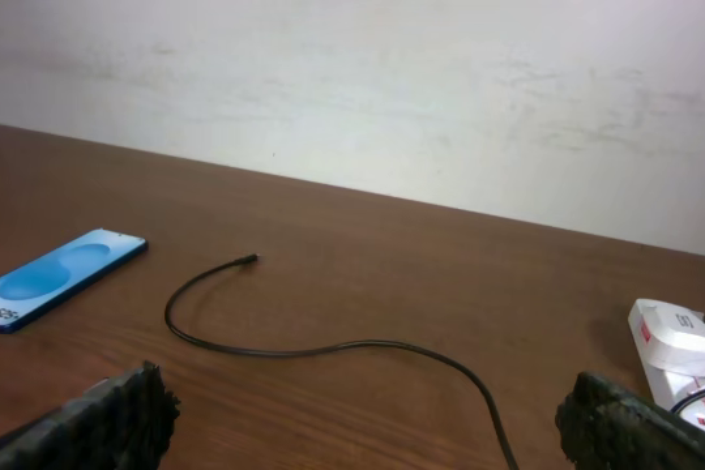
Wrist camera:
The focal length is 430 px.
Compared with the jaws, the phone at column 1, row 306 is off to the left.
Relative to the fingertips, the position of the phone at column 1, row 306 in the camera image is higher.
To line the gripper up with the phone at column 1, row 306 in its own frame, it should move 31.6 centimeters left and 13.3 centimeters down.
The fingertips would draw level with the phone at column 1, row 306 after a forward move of 22.5 centimeters.
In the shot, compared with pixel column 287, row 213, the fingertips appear lower.
